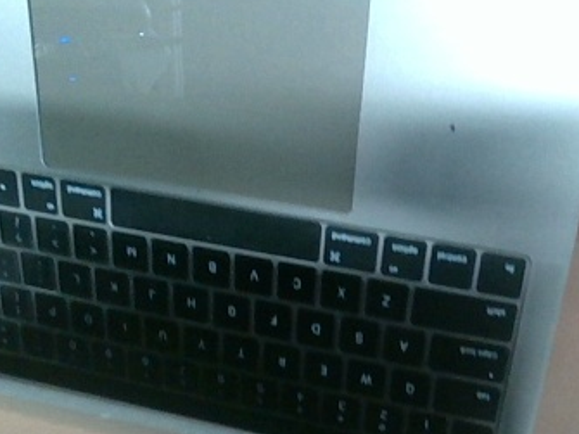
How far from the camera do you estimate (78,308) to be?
0.316 meters

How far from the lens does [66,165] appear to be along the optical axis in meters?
0.299

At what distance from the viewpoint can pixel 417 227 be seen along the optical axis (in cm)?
24.9

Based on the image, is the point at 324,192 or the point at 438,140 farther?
the point at 324,192

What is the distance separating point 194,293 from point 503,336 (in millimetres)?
130

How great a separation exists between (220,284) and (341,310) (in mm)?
53

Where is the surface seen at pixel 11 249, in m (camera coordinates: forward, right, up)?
(0.322, -0.123, -0.016)

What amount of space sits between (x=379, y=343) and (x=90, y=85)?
0.153 metres

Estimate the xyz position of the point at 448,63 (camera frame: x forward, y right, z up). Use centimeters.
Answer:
(23.1, 5.5, 5.2)

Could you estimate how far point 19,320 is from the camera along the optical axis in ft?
1.085

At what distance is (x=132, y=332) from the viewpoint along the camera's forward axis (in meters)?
0.309

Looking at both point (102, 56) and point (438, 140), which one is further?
point (102, 56)

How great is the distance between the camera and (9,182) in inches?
12.27

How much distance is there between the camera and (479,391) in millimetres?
256

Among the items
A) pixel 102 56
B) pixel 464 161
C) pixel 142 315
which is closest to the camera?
pixel 464 161

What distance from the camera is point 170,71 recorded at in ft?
0.887

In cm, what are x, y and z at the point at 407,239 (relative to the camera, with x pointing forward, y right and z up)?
(25.1, 4.5, -0.8)

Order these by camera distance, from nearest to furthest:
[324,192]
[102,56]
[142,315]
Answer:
[324,192], [102,56], [142,315]

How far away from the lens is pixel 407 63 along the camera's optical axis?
23.6 centimetres

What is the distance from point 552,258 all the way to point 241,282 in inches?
4.94

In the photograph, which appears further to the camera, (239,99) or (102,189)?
(102,189)

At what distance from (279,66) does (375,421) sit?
0.147 meters

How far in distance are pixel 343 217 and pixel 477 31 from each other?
8.2cm
